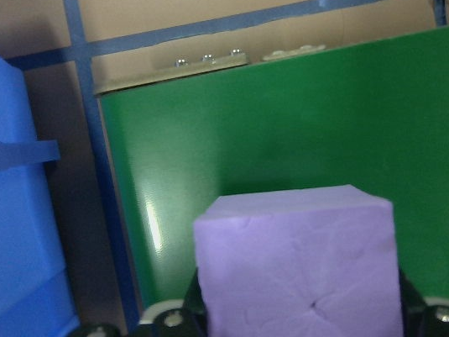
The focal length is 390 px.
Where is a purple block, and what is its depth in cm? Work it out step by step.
Position in the image: (296, 261)
Endpoints: (198, 275), (397, 259)
Size in the image = √((397 − 198)² + (275 − 259)²) = 200 px
True size ≈ 6.5 cm
Distance from the camera = focal length × true size ÷ size in the image = 390 × 6.5 ÷ 200 = 12.7 cm
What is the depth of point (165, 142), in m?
0.189
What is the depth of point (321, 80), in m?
0.189
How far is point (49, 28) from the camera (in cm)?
25.9
